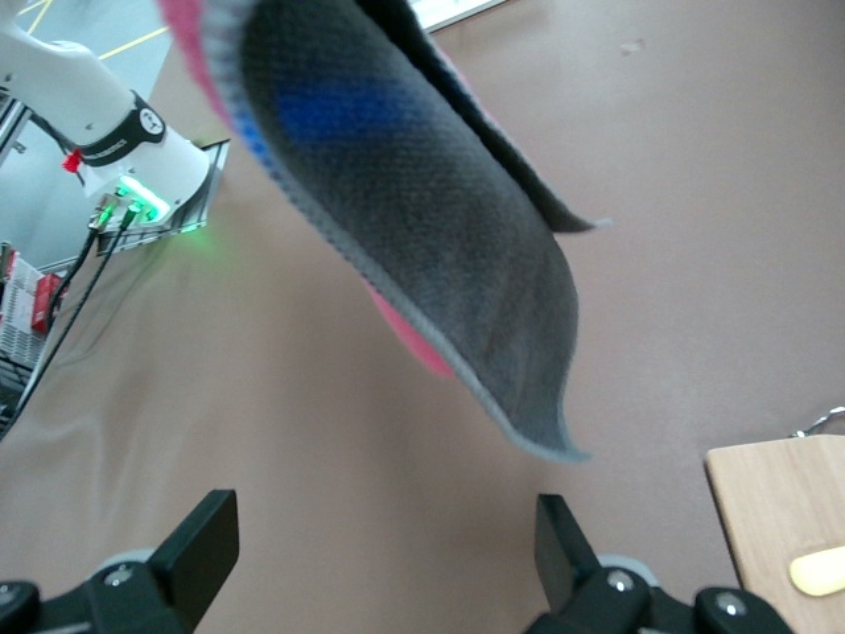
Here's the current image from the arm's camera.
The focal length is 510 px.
fingertip-to-cloth @ (341, 95) distance	12.2 cm.
side shift to align with the wooden cutting board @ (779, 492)	Right by 26.1 cm.
the wooden cutting board depth estimate	35.5 cm.
